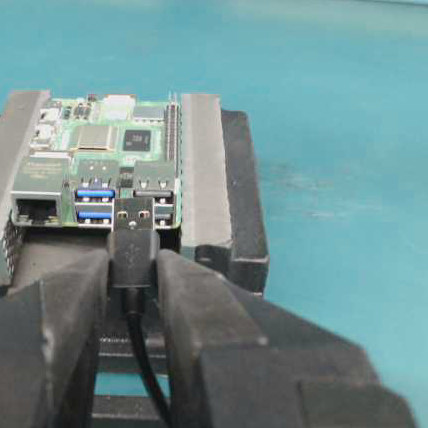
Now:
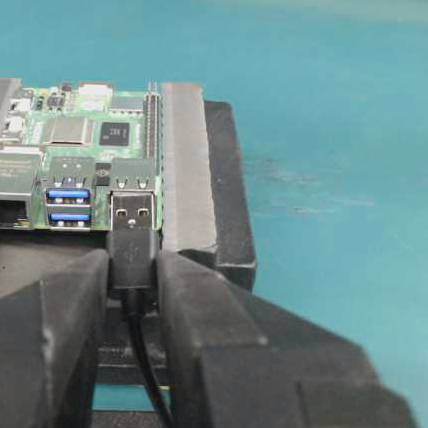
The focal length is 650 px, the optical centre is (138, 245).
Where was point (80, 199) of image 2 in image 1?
[105, 198]
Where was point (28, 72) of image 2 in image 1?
[56, 84]
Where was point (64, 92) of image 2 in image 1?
[90, 102]
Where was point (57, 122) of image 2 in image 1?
[83, 130]
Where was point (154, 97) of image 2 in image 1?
[174, 106]
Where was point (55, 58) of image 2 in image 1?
[80, 72]
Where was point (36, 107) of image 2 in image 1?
[64, 116]
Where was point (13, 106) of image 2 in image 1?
[43, 115]
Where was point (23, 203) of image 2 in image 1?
[54, 202]
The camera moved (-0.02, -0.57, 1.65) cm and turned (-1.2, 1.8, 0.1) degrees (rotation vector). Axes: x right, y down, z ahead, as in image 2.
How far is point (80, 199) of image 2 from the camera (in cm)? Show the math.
Same point in image 1: (105, 198)
Lens distortion: small
Without the rotation = (105, 198) rotated by (1.2, -1.8, -0.1) degrees = (84, 184)
Shift in y = 184 - 199 = -15 px
Pixels from centre = 184 - 245 = -61 px
Depth = (focal length · move down - pixels from centre · move ahead) / shift = (650 · (-0.57) - (-61) · 1.65) / (-15) = (-370.5 - (-100.65)) / (-15) = -269.85 / (-15) = 18.0 cm
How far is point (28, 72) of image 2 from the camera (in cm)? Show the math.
Same point in image 1: (56, 84)
Lens distortion: small
Without the rotation = (56, 84) rotated by (1.2, -1.8, -0.1) degrees = (34, 69)
Shift in x = 34 - 28 = 6 px, too small to triangulate
Depth by eye ≈ 39.5 cm
